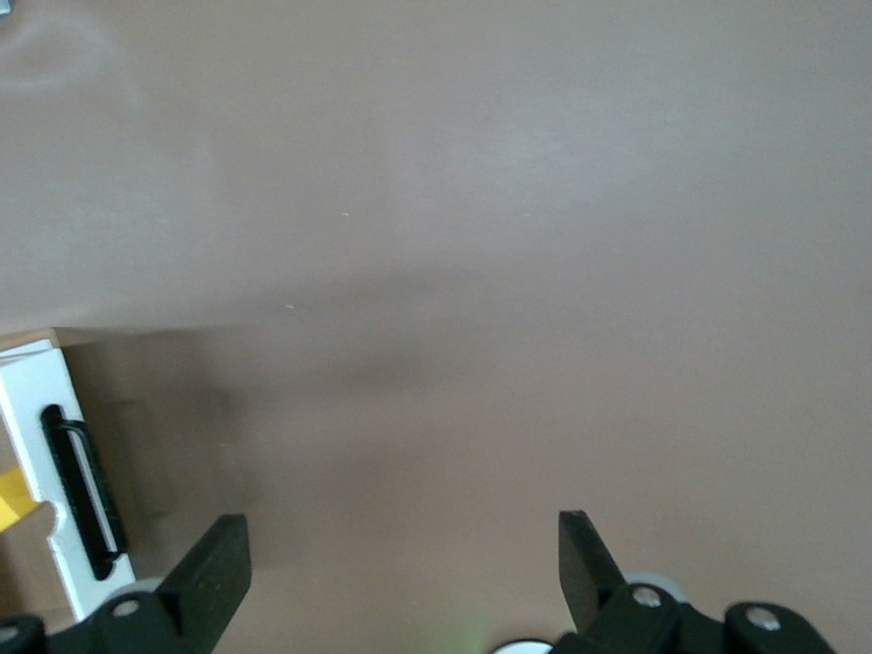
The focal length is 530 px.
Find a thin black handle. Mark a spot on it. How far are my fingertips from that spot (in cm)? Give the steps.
Where the fingertips would meet: pixel (404, 521), depth ≈ 16.4 cm
Thin black handle: pixel (61, 429), depth ≈ 54.6 cm
Ahead = object depth - fingertip depth = 54.6 - 16.4 = 38.2 cm
Right of the fingertips ≈ -38.4 cm
Down from the fingertips ≈ 4.6 cm
Straight-line distance = sqrt(ahead^2 + right^2 + down^2) = sqrt(38.2^2 + (-38.4)^2 + 4.6^2) = 54.4 cm
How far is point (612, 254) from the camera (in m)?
0.622
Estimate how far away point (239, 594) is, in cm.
14.5
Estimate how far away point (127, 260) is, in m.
0.670
